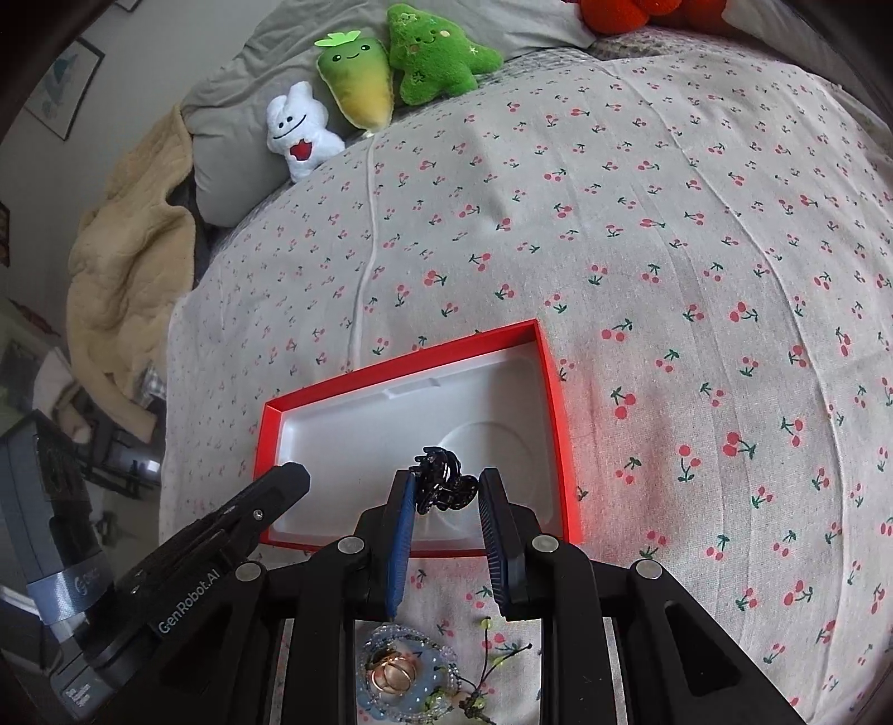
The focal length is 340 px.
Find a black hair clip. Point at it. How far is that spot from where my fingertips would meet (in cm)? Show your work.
Where the fingertips would meet: at (451, 487), depth: about 12.9 cm
Black hair clip: at (441, 487), depth: about 11.9 cm
Ahead = object depth - fingertip depth = 11.9 - 12.9 = -1.0 cm
Right of the fingertips: about -0.3 cm
Down from the fingertips: about -0.3 cm
Straight-line distance = sqrt(ahead^2 + right^2 + down^2) = sqrt((-1.0)^2 + (-0.3)^2 + (-0.3)^2) = 1.1 cm
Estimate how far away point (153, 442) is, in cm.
89.9
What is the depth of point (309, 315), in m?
0.299
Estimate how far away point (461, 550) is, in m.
0.117
